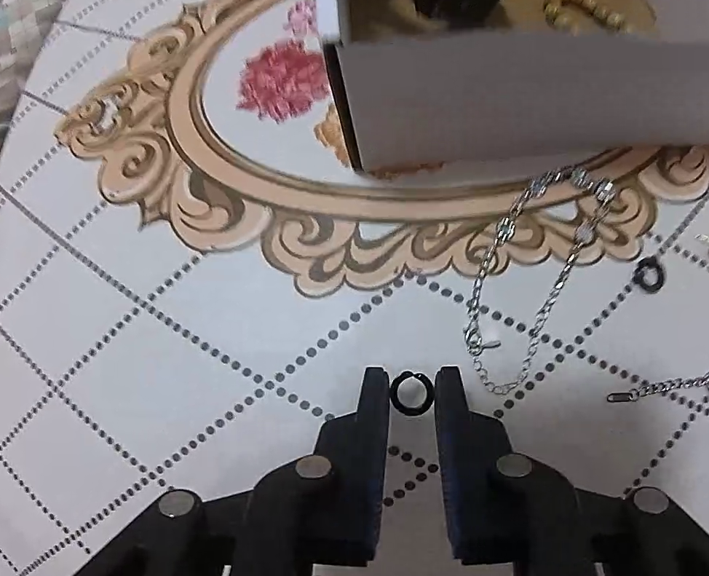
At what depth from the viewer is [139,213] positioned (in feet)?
0.585

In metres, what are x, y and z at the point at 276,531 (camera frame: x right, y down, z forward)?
(-0.013, 0.039, 0.064)

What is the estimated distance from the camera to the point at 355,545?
0.066 m

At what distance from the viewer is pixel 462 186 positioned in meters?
0.163

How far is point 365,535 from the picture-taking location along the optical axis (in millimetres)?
67

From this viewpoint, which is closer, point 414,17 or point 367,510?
point 367,510

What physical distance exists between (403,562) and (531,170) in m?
0.154

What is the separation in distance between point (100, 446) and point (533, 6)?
28.6 cm

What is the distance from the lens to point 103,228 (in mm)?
179

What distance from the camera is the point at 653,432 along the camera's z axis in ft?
0.431

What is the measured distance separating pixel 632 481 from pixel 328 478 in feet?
0.398

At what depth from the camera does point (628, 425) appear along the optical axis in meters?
0.134

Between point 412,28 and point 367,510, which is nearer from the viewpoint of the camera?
point 367,510

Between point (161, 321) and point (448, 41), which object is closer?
point (448, 41)

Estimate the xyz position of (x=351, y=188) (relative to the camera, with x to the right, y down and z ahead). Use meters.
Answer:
(-0.002, -0.038, 0.168)

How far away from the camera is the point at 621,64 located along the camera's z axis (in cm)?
10.7
